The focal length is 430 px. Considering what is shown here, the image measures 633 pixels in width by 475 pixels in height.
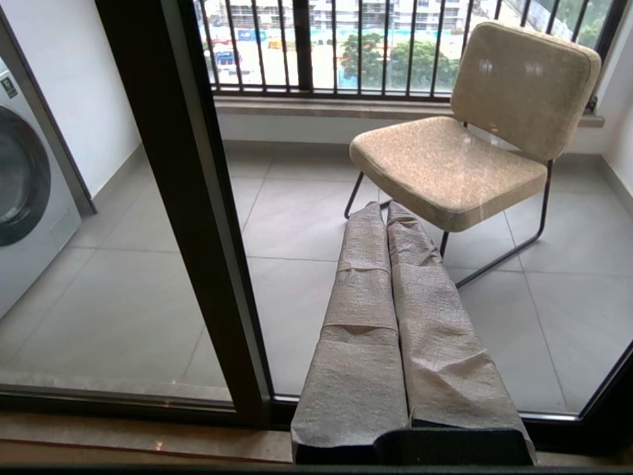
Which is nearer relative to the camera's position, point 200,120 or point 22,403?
point 200,120

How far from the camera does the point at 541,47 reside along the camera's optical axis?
4.425 ft

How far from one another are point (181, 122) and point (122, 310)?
1.156 m

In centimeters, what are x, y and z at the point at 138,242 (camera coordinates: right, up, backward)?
(-71.6, -2.5, -181.1)

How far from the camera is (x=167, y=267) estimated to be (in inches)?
66.81

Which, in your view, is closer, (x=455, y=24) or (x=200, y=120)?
(x=200, y=120)

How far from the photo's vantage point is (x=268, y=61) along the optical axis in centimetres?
208.7

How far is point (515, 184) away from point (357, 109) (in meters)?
0.931

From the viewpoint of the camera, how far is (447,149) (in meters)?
1.553

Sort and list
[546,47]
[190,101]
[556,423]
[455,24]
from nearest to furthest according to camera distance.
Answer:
[190,101], [556,423], [546,47], [455,24]

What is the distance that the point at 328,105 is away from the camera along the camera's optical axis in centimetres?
207.1

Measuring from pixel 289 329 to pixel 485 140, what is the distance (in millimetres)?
1004

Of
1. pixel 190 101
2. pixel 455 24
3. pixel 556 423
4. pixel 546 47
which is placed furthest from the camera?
pixel 455 24

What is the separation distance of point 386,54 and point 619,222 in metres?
1.236

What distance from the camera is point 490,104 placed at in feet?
5.148

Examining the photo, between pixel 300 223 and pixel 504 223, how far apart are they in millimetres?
850

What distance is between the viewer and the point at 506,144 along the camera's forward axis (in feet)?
5.167

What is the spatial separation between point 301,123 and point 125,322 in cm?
119.9

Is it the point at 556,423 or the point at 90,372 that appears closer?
the point at 556,423

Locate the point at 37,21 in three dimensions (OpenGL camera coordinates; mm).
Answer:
(-990, 770, -1623)

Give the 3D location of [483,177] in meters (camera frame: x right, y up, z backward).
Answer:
(0.553, 0.193, -1.388)

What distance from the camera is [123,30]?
0.532m

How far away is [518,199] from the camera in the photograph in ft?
4.449
